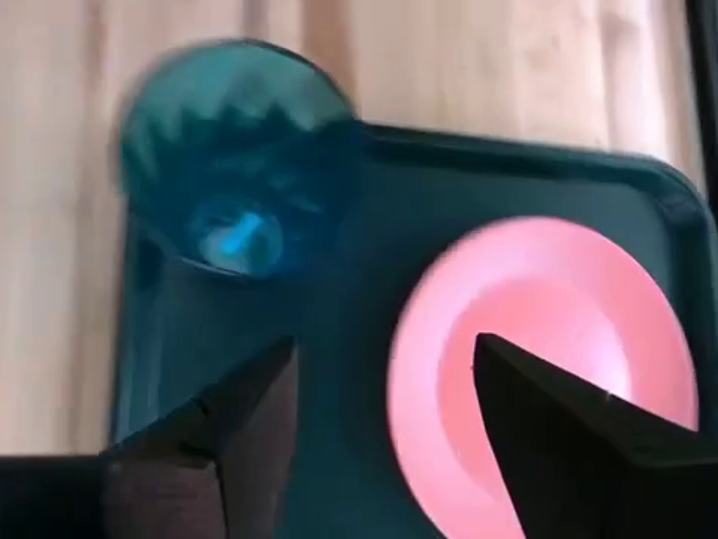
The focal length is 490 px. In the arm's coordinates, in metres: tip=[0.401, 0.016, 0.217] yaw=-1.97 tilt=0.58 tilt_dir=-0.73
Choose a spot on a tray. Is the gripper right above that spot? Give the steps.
Tray: pixel (449, 181)
Where the gripper would land: (294, 357)
Gap right in the picture ≈ 0.113 m
Gap up in the picture ≈ 0.131 m
Picture right, in the arm's axes = (cos(yaw), sin(yaw)) = (cos(-1.97), sin(-1.97)) = (-0.389, -0.921)
Picture up, in the arm's axes = (-sin(yaw), cos(yaw)) = (0.921, -0.389)
Move = gap right × picture right + gap up × picture up = 0.113 × (-0.389, -0.921) + 0.131 × (0.921, -0.389) = (0.077, -0.155) m
Target = tip + move = (0.401, 0.016) + (0.077, -0.155) = (0.478, -0.139) m
Distance to move = √(0.077² + (-0.155)²) = 0.173 m
Lined up (within 0.02 m)? 0.173 ≥ 0.02, so no
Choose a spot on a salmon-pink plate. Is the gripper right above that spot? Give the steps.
Salmon-pink plate: pixel (536, 282)
Where the gripper would land: (294, 357)
Gap right in the picture ≈ 0.181 m
Gap up in the picture ≈ 0.058 m
Picture right, in the arm's axes = (cos(yaw), sin(yaw)) = (cos(-1.97), sin(-1.97)) = (-0.389, -0.921)
Picture up, in the arm's axes = (-sin(yaw), cos(yaw)) = (0.921, -0.389)
Move = gap right × picture right + gap up × picture up = 0.181 × (-0.389, -0.921) + 0.058 × (0.921, -0.389) = (-0.017, -0.189) m
Target = tip + move = (0.401, 0.016) + (-0.017, -0.189) = (0.384, -0.173) m
Distance to move = √((-0.017)² + (-0.189)²) = 0.190 m
Lined up (within 0.02 m)? 0.190 ≥ 0.02, so no
